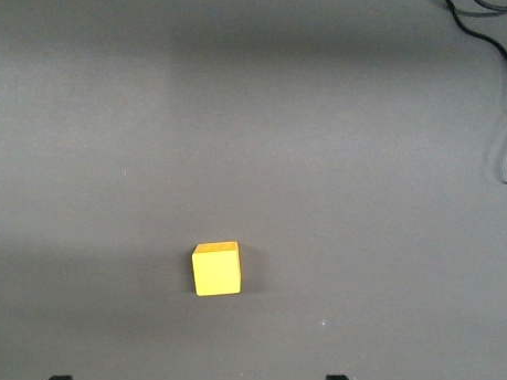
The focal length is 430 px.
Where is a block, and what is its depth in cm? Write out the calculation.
Pixel: (217, 268)
Opposite edges: (193, 270), (241, 266)
Span in pixels = sqrt((241 - 193)^2 + (270 - 266)^2) = 48 px
Actual span: about 5.5 cm
Depth = focal length * actual span / span in pixels = 430 * 5.5 / 48 = 49.3 cm
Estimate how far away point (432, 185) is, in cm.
50.4
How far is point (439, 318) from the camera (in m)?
0.534
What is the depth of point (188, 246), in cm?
53.6
